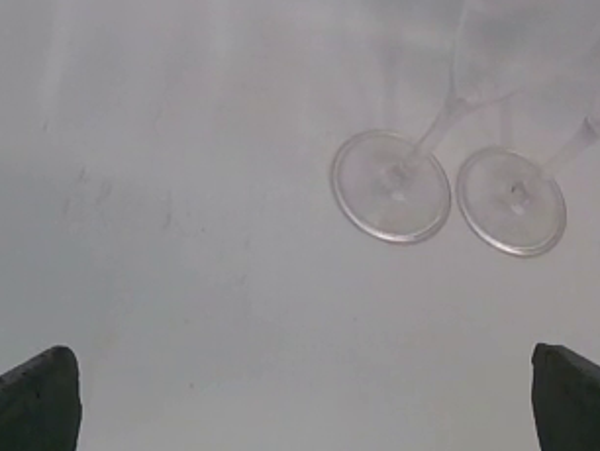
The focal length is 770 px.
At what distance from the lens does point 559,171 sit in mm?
460

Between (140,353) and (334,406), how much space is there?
0.10 m

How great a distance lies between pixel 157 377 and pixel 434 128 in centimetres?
21.1

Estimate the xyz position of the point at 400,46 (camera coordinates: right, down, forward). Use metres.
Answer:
(0.062, -0.109, 0.472)

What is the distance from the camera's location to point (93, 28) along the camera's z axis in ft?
1.38

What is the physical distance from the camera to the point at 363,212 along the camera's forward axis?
1.347 feet

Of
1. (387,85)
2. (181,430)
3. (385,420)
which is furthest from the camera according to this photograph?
(387,85)

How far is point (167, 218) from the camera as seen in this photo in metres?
0.38

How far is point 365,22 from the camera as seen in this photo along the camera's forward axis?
1.548 feet

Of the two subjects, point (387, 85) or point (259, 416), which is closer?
point (259, 416)

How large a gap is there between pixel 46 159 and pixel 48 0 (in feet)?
0.32

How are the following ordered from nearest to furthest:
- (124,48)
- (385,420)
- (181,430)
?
1. (181,430)
2. (385,420)
3. (124,48)

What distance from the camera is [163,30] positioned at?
431 mm

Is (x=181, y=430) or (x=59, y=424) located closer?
(x=59, y=424)

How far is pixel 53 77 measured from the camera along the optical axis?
1.313 feet

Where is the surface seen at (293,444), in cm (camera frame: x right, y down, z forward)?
(-0.3, 10.1, 34.8)

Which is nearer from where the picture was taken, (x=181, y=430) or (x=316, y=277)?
(x=181, y=430)

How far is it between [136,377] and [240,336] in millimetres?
52

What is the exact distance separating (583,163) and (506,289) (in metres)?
0.11

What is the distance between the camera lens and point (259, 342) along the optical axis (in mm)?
365

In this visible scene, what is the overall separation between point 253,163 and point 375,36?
124 mm

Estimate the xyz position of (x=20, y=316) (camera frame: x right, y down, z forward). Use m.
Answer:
(-0.125, 0.041, 0.342)

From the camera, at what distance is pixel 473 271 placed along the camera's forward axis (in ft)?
1.36
